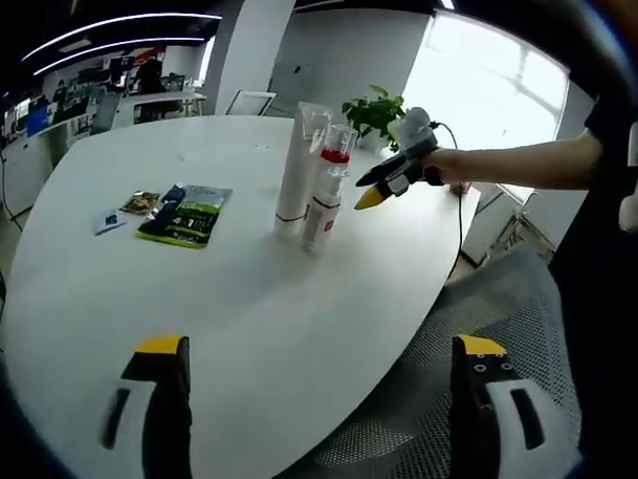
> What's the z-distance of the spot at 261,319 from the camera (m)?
0.211 m
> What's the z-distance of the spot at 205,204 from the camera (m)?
0.325 m
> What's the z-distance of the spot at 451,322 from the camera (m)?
0.253 m
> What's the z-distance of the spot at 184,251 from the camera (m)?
0.245 m
